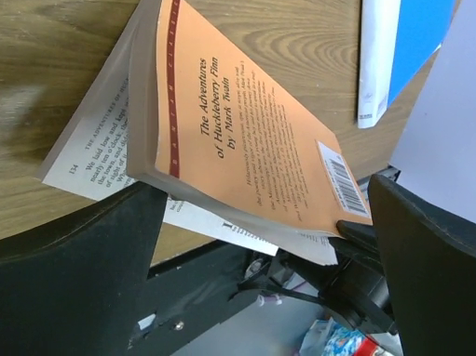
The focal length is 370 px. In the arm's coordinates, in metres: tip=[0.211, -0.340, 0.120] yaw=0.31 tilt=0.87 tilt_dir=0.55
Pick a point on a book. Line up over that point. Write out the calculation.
Book: at (222, 139)
Where the gripper would land: (236, 163)
Gap right in the image ~ 0.002 m
Gap up in the image ~ 0.007 m
Image right, in the arm's axes = (cos(yaw), sin(yaw)) = (cos(0.31), sin(0.31)) = (0.952, 0.305)
Image up, in the arm's axes = (-sin(yaw), cos(yaw)) = (-0.305, 0.952)
Move = gap right * image right + gap up * image up = 0.002 * (0.952, 0.305) + 0.007 * (-0.305, 0.952) = (0.000, 0.007) m
Target = tip + move = (0.211, -0.340) + (0.000, 0.007) = (0.211, -0.333) m
Length of the move = sqrt(0.000**2 + 0.007**2) = 0.007 m
Lined up before the move (within 0.02 m)? 0.007 < 0.02, so yes
